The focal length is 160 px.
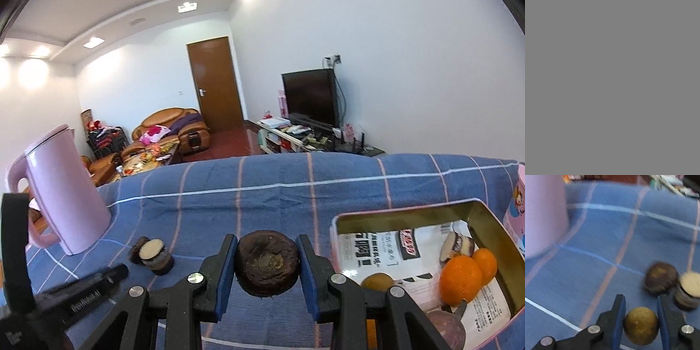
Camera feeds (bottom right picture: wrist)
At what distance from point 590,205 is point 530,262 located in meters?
0.133

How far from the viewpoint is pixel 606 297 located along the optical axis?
0.159m

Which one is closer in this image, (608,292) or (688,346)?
(688,346)

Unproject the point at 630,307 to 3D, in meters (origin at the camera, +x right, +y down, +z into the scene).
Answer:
(0.017, 0.044, 0.152)

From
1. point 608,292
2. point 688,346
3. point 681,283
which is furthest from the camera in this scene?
point 608,292

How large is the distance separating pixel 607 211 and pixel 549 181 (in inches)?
4.07

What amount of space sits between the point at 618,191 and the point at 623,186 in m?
0.016

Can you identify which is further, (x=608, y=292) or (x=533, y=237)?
(x=533, y=237)

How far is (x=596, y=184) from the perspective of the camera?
25.5 cm

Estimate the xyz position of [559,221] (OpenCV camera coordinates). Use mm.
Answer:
(-79, -59, 220)

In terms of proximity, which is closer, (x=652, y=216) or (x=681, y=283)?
(x=681, y=283)

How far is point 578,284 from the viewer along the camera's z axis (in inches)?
6.67

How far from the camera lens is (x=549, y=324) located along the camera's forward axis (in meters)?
0.134

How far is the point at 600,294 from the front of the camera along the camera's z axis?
16.1cm

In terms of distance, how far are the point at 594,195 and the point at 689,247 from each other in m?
0.174

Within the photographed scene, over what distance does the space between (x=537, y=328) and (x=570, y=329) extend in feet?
0.113

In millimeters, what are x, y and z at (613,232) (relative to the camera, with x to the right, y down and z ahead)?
(2, -44, 230)

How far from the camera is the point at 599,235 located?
23.1 cm

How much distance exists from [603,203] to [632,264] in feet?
0.376

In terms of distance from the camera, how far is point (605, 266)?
190 mm

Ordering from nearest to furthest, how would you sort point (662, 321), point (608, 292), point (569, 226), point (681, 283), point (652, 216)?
point (662, 321) < point (681, 283) < point (608, 292) < point (652, 216) < point (569, 226)

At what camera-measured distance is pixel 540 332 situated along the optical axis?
127mm

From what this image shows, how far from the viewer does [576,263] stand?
19.3 cm
